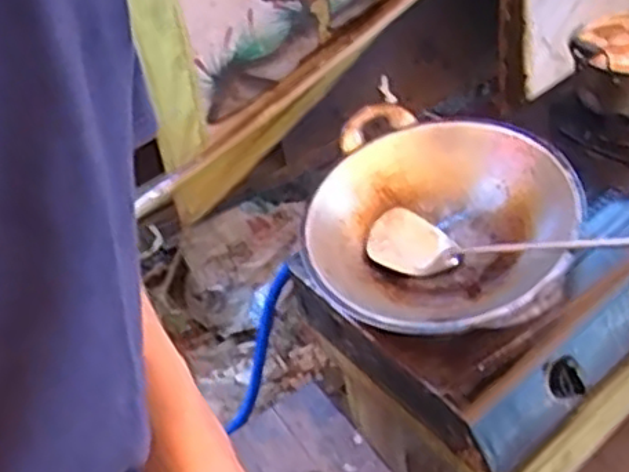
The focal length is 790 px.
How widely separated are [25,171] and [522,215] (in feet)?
2.515

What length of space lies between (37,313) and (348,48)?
1.164m

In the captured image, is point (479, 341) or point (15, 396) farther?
point (479, 341)

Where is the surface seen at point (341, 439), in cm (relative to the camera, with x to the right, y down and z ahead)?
(3.7, 25.3, 102.0)

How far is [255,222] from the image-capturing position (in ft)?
5.628

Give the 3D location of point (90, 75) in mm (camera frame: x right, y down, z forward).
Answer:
(-88, -64, 326)

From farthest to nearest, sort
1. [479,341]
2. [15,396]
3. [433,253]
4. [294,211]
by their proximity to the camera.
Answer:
[294,211] → [433,253] → [479,341] → [15,396]

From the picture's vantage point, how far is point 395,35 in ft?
5.511

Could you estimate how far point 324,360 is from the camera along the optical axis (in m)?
1.647

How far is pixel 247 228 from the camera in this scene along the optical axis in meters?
1.698

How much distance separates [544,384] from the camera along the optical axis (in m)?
0.903

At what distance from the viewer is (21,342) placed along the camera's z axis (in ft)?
1.055

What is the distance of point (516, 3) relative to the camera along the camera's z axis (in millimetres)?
1546

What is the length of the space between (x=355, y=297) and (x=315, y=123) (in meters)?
0.870

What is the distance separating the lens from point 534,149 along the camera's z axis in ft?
3.192

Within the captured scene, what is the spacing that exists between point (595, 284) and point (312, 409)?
15.64 inches

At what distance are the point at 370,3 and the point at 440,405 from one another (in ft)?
2.601

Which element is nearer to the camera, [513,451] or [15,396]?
[15,396]

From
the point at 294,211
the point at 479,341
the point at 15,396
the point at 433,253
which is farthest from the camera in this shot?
the point at 294,211

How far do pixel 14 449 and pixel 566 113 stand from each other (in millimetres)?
994

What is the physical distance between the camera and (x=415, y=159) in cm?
104.4

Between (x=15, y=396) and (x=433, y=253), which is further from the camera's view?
(x=433, y=253)

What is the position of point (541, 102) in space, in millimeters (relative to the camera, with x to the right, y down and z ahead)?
(355, -208, 1191)
